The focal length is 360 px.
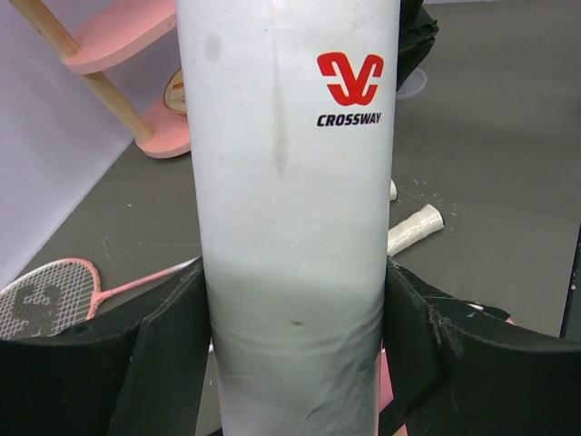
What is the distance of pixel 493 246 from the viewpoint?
1.188 feet

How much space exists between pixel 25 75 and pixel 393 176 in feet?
1.911

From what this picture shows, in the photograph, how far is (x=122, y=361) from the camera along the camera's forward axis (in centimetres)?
6.7

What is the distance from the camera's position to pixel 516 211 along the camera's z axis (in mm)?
375

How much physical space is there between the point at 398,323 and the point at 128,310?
0.260 ft

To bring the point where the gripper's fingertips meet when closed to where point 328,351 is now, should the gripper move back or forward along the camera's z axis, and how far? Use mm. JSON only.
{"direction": "back", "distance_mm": 47}

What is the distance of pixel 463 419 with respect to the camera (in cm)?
7.0

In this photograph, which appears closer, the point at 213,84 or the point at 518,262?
the point at 213,84

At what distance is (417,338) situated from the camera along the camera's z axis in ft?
0.309

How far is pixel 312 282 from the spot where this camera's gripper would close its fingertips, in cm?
5.4

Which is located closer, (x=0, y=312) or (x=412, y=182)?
(x=412, y=182)

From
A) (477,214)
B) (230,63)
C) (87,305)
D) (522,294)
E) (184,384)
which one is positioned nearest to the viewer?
(230,63)

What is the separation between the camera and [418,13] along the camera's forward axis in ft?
1.368

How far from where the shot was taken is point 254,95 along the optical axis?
0.269 feet

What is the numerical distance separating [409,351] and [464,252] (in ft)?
0.996

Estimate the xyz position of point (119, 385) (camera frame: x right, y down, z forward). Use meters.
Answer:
(-0.033, 0.031, 0.066)

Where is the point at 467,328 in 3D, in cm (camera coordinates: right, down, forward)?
(3.7, 2.3, 7.5)

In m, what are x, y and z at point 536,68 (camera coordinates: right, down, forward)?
(0.327, -0.203, 0.473)

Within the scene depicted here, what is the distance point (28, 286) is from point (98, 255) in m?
0.121

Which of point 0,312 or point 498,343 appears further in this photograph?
point 0,312

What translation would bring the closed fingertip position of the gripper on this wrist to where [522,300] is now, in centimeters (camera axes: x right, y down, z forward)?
(21.1, 5.7, 17.8)

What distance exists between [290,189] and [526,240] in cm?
35.8

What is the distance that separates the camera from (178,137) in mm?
590

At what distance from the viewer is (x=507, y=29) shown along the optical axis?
1.746 feet

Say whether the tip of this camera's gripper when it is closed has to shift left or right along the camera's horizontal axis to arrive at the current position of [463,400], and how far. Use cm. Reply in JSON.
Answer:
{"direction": "right", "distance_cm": 3.2}

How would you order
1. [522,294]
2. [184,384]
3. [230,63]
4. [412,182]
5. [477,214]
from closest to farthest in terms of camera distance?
[230,63], [184,384], [522,294], [477,214], [412,182]

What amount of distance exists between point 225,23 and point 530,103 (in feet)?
1.619
